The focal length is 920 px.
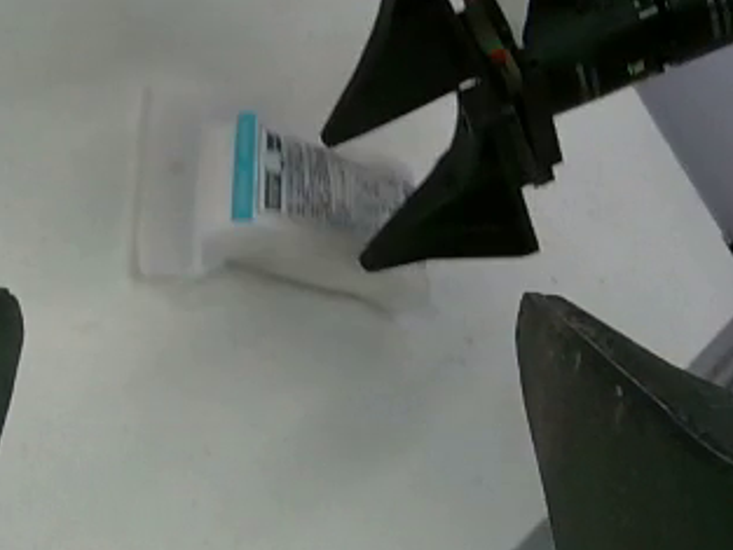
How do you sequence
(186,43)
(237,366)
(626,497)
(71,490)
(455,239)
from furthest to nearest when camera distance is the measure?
(186,43) > (237,366) > (455,239) > (71,490) > (626,497)

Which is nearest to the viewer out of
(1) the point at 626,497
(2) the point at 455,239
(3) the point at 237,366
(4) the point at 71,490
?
(1) the point at 626,497

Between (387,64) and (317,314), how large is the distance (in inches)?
5.38

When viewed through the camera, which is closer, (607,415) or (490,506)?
(607,415)

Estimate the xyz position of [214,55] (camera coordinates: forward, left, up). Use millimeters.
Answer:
(503, 85, 123)

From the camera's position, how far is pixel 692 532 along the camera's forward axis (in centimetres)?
8.8

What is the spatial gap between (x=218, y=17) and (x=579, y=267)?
30.0cm

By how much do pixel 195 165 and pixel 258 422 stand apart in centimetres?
13.5

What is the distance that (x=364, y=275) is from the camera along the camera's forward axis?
0.478 metres

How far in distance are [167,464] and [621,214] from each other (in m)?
0.424

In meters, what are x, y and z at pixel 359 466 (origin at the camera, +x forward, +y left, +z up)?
(0.471, 0.004, -0.096)

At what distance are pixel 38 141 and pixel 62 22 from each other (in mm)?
72

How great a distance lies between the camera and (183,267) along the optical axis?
0.441m

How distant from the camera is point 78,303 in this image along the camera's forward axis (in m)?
0.404

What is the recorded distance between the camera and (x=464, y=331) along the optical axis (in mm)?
552

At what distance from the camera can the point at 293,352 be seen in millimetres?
470

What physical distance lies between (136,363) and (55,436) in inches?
1.99

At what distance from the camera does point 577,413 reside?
0.401ft

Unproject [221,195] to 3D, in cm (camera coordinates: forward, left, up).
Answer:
(43.5, 7.0, 3.8)

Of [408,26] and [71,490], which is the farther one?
[408,26]

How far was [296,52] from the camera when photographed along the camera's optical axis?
0.544 metres

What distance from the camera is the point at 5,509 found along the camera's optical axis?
1.171 ft

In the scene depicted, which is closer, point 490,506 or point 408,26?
point 408,26
